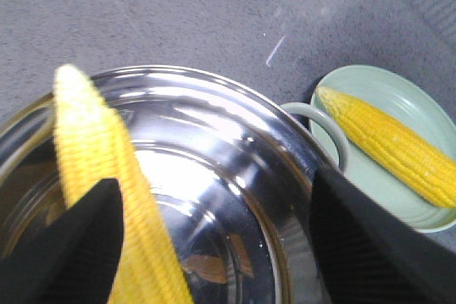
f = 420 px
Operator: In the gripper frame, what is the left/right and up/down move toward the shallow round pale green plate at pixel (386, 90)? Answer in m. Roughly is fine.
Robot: The gripper should go 0.21 m right and 0.11 m down.
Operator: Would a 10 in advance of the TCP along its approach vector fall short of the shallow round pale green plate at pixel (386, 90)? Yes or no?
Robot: Yes.
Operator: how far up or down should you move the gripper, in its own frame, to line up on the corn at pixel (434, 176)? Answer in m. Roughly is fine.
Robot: The up/down move of the end effector in its own frame that lines it up with the corn at pixel (434, 176) is 0.16 m down.
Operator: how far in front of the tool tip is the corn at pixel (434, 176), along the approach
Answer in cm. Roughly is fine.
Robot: 27 cm along the approach axis.
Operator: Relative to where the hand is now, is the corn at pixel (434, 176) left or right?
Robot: It's right for the corn at pixel (434, 176).
